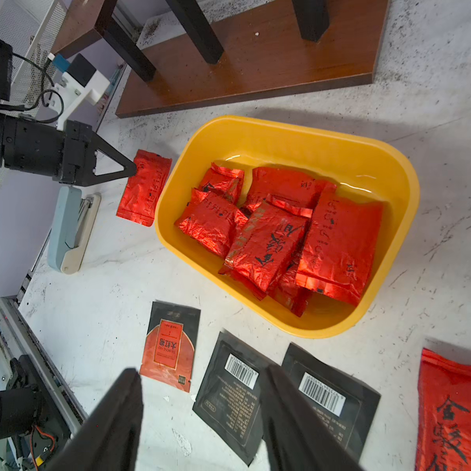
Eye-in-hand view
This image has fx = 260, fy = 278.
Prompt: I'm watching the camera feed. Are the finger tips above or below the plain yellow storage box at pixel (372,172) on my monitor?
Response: below

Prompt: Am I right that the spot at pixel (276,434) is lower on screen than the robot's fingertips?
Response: yes

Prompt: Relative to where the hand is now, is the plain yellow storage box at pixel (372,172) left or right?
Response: right

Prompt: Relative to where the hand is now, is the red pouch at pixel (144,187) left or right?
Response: left

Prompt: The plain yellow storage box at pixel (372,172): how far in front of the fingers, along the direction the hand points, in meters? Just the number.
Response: 0.175

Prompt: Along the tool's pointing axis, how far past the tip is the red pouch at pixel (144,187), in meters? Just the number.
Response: 0.308

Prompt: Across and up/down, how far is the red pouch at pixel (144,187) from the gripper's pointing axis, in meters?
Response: left by 0.082; down by 0.032

